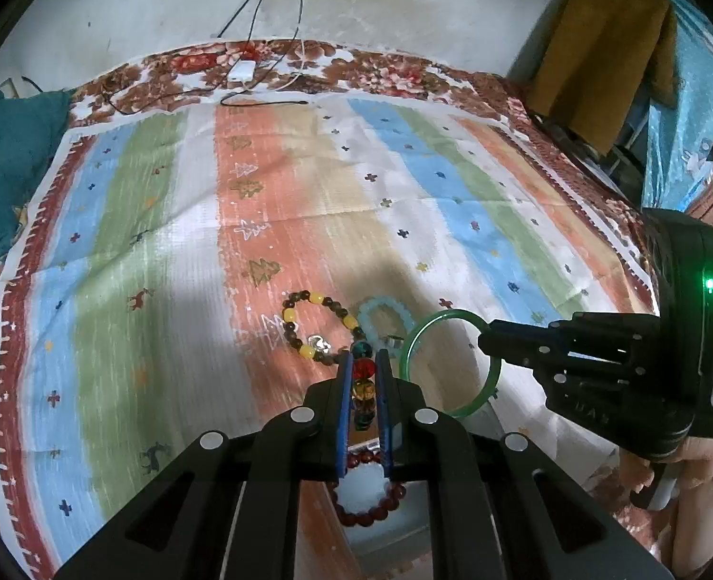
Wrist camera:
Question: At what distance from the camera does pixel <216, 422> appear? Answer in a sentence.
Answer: Seen from the camera, pixel <216, 422> lies at a depth of 20.5 centimetres.

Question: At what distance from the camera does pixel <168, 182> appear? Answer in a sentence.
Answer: Seen from the camera, pixel <168, 182> lies at a depth of 34.3 centimetres.

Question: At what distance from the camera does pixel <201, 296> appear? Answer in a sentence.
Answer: Seen from the camera, pixel <201, 296> lies at a depth of 26.8 centimetres.

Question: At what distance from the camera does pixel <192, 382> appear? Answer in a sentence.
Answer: Seen from the camera, pixel <192, 382> lies at a depth of 21.9 centimetres.

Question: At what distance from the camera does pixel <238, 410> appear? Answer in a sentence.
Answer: Seen from the camera, pixel <238, 410> lies at a depth of 21.7 centimetres.

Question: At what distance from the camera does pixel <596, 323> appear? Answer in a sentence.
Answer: Seen from the camera, pixel <596, 323> lies at a depth of 14.6 centimetres.

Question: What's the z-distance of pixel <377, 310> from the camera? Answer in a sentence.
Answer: Pixel <377, 310> has a depth from the camera of 30.9 centimetres.

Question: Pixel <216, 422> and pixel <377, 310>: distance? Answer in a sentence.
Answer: The distance of pixel <216, 422> from pixel <377, 310> is about 19.5 centimetres.

